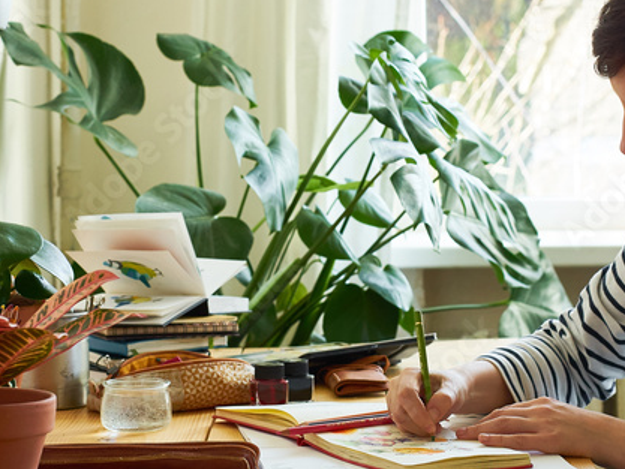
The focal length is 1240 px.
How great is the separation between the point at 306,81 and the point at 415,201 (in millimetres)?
628

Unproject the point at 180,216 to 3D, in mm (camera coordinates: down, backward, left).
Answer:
(-26, -1774, 189)

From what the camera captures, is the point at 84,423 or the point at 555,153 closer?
the point at 84,423

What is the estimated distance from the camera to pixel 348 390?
1.59 meters

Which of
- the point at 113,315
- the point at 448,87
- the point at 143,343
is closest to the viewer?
the point at 113,315

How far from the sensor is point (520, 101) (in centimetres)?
268

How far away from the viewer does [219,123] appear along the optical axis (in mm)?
2445

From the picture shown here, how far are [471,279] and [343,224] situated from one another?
0.49 meters

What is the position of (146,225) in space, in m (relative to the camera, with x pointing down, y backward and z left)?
(-0.01, -1.76, 0.24)

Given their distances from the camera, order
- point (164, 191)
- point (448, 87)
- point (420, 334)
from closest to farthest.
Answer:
1. point (420, 334)
2. point (164, 191)
3. point (448, 87)

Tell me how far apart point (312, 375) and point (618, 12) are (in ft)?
2.01

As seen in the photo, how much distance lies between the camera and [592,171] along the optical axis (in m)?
2.70

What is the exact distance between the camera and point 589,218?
269 centimetres

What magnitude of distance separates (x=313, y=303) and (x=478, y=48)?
0.76 metres

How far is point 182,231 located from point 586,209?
1.21 meters

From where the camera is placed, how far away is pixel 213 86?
2.21 metres

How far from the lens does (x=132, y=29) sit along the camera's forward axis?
258 centimetres

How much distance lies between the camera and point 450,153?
2.30 metres

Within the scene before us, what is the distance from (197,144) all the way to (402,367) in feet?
2.60

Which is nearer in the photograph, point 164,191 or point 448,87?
point 164,191

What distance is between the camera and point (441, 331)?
2589 millimetres

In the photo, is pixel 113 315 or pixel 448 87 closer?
pixel 113 315

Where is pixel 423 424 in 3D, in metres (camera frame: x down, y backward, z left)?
(0.21, -1.37, -0.12)
